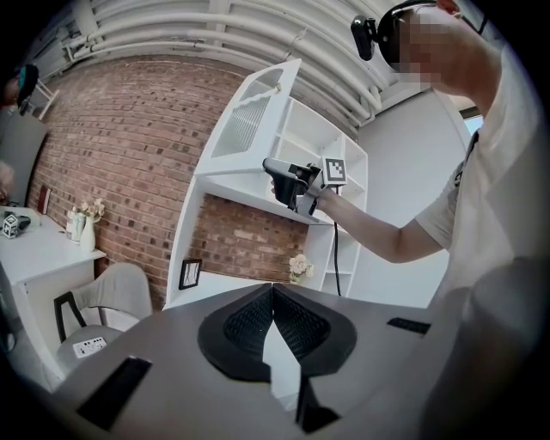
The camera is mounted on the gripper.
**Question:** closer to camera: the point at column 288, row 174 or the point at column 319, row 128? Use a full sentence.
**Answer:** Depth-wise, of the point at column 288, row 174 and the point at column 319, row 128, the nearer is the point at column 288, row 174.

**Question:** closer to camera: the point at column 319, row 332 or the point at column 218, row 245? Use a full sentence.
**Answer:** Depth-wise, of the point at column 319, row 332 and the point at column 218, row 245, the nearer is the point at column 319, row 332.

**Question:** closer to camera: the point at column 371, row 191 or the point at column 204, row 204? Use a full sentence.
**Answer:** Depth-wise, of the point at column 371, row 191 and the point at column 204, row 204, the nearer is the point at column 204, row 204.

